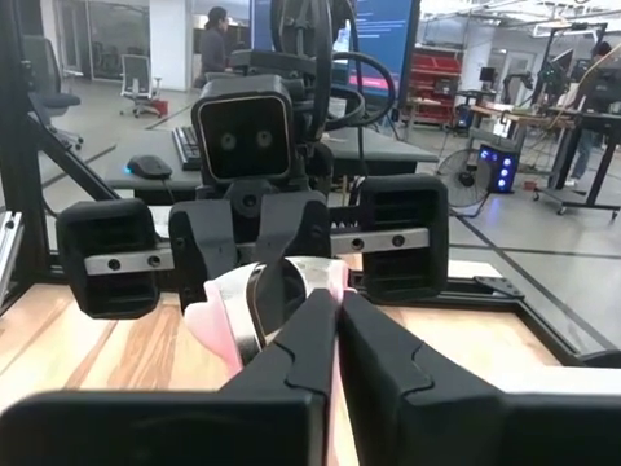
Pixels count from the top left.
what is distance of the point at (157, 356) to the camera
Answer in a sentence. The point at (157, 356) sits 47.8 cm from the camera.
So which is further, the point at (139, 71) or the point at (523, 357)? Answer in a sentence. Comparing how far the point at (139, 71) and the point at (523, 357) are from the camera, the farther is the point at (139, 71).
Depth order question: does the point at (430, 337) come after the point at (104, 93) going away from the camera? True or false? False.
